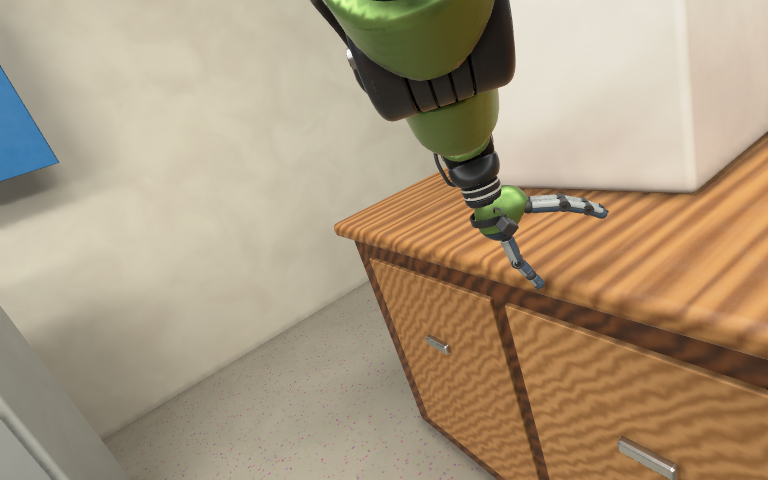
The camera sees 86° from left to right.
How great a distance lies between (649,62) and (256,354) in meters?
2.57

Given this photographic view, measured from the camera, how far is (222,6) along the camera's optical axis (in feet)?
7.86

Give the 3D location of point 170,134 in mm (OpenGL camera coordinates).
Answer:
(-1208, 597, -2345)

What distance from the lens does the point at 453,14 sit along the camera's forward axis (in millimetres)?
198

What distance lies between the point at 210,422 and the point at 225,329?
0.61 m

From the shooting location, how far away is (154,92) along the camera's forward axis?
2.28 meters

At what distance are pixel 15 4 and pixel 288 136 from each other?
140.6cm

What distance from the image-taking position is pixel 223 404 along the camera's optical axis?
2300 mm

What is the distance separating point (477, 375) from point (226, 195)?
1976mm

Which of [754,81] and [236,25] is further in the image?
[236,25]

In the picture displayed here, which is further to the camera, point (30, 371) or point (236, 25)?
point (236, 25)

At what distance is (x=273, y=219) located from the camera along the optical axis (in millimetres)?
2720

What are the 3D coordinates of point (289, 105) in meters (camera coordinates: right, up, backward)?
(-0.610, 0.868, -2.675)

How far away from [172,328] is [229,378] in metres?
0.46

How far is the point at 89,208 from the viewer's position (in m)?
2.19

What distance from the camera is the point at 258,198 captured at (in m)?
2.65

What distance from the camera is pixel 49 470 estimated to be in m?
1.40

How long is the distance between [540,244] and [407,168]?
97.68 inches

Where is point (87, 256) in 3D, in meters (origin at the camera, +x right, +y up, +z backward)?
(-1.586, -0.088, -2.217)

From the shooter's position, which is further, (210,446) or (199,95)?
(199,95)

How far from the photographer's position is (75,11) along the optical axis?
205.7 centimetres

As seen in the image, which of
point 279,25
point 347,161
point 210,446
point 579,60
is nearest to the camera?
point 579,60

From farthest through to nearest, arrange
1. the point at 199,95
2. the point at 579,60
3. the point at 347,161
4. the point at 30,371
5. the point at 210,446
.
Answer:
the point at 347,161
the point at 199,95
the point at 210,446
the point at 30,371
the point at 579,60
